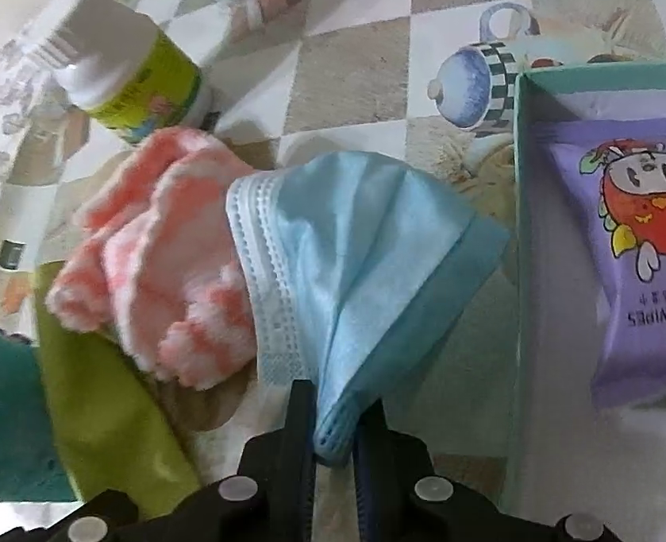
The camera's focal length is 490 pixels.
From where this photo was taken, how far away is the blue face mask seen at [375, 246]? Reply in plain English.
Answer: I'd say 109 mm.
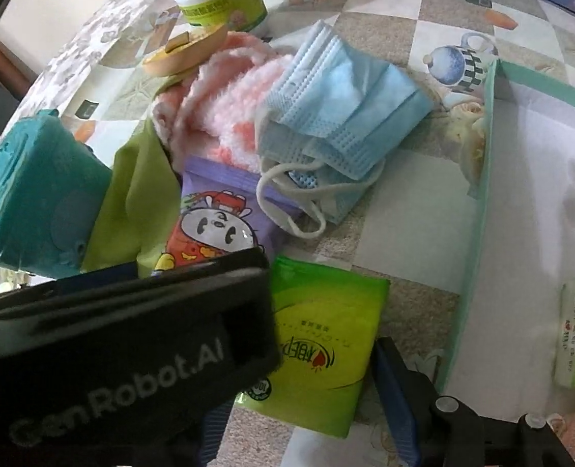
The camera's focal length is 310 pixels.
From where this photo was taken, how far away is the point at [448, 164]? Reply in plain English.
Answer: I'd say 139 mm.
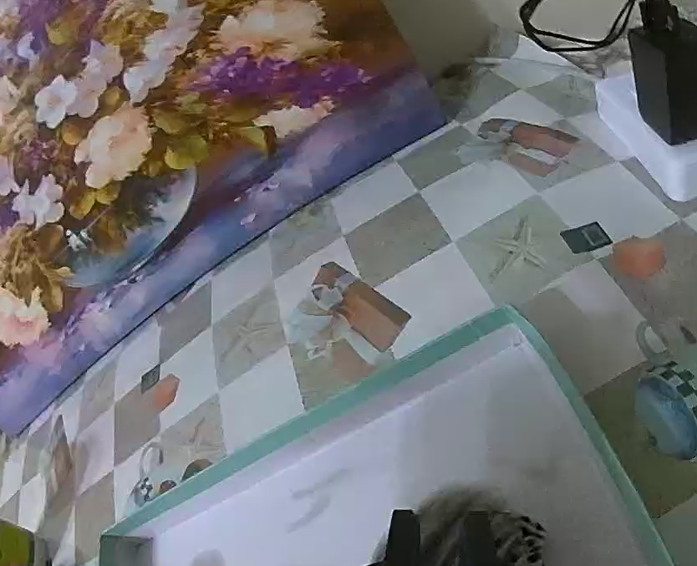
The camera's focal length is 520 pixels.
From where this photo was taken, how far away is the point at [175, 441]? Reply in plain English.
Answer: I'd say 335 mm.
